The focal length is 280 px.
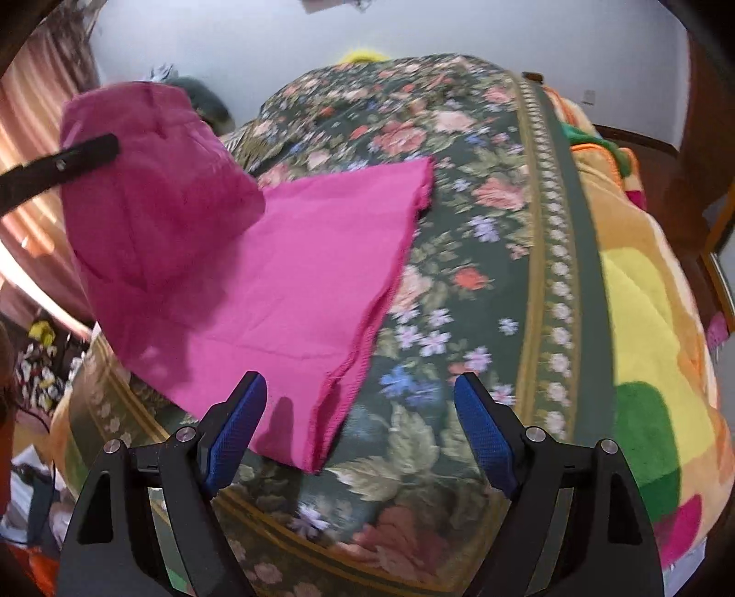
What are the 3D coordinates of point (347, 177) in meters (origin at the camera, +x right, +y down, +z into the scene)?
(-0.011, -0.126, 0.263)

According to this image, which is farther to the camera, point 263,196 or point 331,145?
point 331,145

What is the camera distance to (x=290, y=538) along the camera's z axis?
8.2cm

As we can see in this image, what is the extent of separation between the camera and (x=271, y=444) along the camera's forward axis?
113mm

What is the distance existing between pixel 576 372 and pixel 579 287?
6.4 centimetres

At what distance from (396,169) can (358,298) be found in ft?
0.505

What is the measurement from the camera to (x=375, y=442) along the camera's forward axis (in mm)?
116

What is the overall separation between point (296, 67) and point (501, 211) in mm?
1583

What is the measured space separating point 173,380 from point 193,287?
86 millimetres

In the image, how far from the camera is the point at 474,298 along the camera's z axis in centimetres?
15.8

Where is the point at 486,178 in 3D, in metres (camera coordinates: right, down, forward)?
(0.123, -0.120, 0.232)

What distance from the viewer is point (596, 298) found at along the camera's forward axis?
0.142 m

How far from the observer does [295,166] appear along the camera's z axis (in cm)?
31.8

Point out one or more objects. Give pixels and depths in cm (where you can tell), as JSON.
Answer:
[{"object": "floral cover", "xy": [483, 276], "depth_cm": 16.7}, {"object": "pants", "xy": [322, 257], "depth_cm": 20.5}, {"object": "yellow-orange blanket", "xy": [643, 299]}]

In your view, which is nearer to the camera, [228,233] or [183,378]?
[183,378]

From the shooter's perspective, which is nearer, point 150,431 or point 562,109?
point 150,431

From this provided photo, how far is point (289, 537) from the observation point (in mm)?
82

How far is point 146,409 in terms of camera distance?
12.5 centimetres
